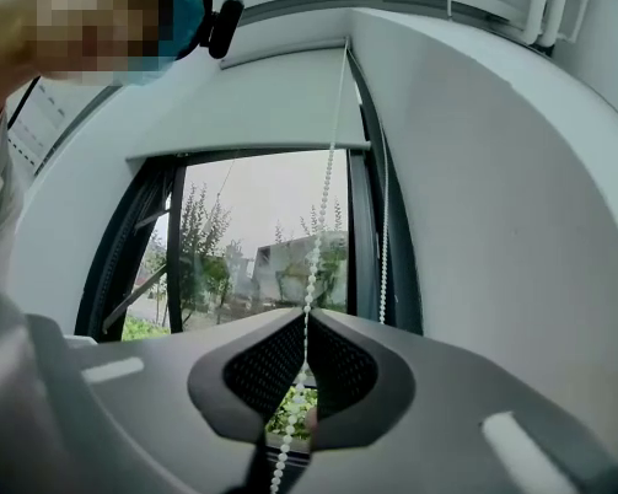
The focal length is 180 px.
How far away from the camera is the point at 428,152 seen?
0.179m

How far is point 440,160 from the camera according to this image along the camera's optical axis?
0.511 feet

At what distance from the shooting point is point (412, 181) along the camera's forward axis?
0.240 m

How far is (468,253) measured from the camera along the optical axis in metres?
0.126

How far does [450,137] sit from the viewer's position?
129 mm

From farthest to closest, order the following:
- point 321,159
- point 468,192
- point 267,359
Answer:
point 321,159
point 468,192
point 267,359

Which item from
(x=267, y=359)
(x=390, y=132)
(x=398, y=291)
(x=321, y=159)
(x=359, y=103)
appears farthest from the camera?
(x=321, y=159)

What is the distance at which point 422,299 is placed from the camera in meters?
0.220

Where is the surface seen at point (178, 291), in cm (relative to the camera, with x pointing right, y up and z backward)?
(-46.4, -17.1, -58.8)

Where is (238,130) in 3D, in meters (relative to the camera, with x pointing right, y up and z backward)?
(-0.194, 0.312, -0.428)

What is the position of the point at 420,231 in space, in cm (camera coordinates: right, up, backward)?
(14.9, 1.8, -22.4)

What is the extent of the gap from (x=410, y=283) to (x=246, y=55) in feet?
4.009

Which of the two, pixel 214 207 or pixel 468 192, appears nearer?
pixel 468 192

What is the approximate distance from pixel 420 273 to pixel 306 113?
1.532ft

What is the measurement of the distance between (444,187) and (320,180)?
1.407 ft

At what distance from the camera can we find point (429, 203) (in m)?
0.194

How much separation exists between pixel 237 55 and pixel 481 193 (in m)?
1.246

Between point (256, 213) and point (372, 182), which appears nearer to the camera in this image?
point (372, 182)

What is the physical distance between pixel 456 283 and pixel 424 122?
0.187 m

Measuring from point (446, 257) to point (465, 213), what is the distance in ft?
0.173

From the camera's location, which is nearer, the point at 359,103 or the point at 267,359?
the point at 267,359

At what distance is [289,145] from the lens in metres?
0.395

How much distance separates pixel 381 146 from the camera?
1.074ft
